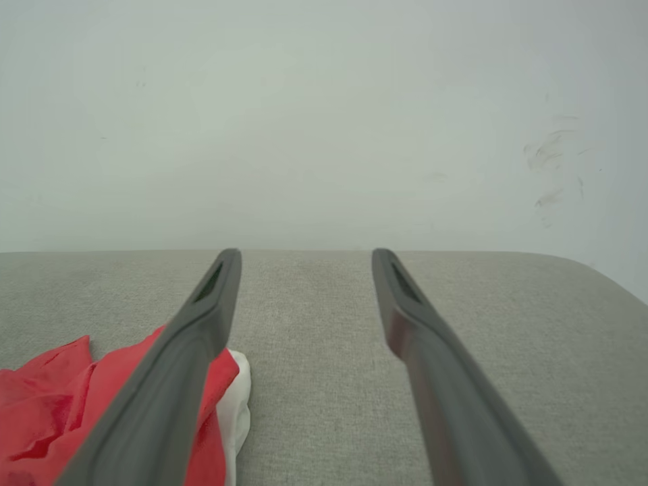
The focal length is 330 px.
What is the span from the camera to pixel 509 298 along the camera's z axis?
378 millimetres

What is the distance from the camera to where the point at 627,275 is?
68.4 centimetres

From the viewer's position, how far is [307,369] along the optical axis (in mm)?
275

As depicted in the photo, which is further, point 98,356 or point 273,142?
point 273,142

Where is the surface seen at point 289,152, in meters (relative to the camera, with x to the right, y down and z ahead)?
(-0.066, -0.175, 0.625)

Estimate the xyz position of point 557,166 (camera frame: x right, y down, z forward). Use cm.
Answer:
(41.9, -13.8, 60.6)

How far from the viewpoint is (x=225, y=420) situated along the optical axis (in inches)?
8.14

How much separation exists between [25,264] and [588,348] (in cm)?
72.9

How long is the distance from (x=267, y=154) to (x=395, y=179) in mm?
250

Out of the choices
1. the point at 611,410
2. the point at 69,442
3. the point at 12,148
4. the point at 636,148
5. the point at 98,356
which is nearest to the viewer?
the point at 69,442

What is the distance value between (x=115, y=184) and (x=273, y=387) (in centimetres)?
63.4

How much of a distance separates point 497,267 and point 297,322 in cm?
28.6

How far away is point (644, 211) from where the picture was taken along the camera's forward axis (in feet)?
2.060

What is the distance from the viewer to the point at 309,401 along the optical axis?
0.249 metres

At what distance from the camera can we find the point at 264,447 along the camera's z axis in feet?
0.715

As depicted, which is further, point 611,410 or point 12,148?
point 12,148

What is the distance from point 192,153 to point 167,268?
0.969 feet

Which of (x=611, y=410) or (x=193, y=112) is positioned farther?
(x=193, y=112)

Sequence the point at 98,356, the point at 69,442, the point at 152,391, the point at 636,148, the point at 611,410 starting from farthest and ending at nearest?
1. the point at 636,148
2. the point at 98,356
3. the point at 611,410
4. the point at 69,442
5. the point at 152,391

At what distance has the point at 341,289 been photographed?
1.266 feet

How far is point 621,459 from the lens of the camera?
21.4cm

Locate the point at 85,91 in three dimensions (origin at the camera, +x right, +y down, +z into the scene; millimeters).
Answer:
(-468, -299, 600)

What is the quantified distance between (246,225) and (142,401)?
0.655m
